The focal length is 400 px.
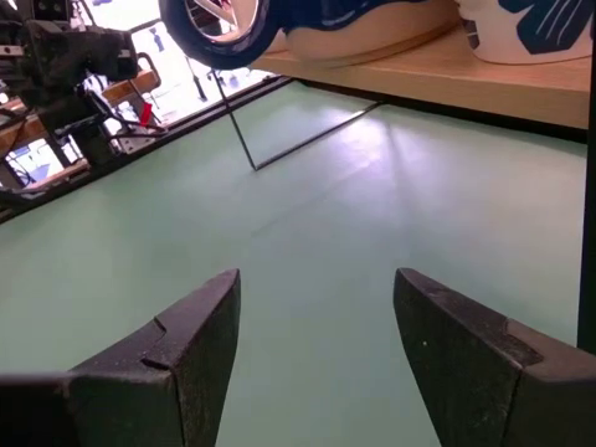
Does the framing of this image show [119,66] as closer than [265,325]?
No

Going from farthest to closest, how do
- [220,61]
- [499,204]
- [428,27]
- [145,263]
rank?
1. [145,263]
2. [499,204]
3. [220,61]
4. [428,27]

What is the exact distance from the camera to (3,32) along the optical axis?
16.72 inches

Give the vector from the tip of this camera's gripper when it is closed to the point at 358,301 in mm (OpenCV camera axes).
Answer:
(35, 37, 179)

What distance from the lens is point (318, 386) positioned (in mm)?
242

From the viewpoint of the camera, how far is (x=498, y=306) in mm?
252

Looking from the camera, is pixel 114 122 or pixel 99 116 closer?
pixel 99 116

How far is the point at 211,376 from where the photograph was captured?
0.076m

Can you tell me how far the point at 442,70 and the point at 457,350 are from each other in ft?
0.417

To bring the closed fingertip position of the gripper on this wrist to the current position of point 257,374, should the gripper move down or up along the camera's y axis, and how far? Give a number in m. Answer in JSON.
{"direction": "down", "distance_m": 0.080}

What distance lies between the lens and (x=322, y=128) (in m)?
0.558

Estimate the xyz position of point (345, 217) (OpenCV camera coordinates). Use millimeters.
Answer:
(44, -5, 376)

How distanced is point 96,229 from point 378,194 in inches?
14.53

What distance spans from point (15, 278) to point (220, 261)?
29.1cm

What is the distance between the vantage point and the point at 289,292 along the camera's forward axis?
1.040 feet

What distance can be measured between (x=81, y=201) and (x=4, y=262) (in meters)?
0.140

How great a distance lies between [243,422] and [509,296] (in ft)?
0.598

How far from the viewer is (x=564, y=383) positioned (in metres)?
0.055

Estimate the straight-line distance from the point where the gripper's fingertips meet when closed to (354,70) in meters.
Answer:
0.141

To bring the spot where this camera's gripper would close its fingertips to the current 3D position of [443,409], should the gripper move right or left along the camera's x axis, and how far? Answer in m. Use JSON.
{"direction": "right", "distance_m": 0.022}

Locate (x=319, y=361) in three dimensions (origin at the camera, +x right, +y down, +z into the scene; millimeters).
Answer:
(14, 89, 257)

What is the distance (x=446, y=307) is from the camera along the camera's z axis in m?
0.083

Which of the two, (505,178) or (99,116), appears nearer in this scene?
(505,178)

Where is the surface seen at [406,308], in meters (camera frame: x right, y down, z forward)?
(0.026, 0.021, 0.099)

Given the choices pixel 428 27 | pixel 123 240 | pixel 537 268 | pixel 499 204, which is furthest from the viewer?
pixel 123 240

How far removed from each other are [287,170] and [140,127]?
15.15 inches

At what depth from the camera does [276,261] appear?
13.89 inches
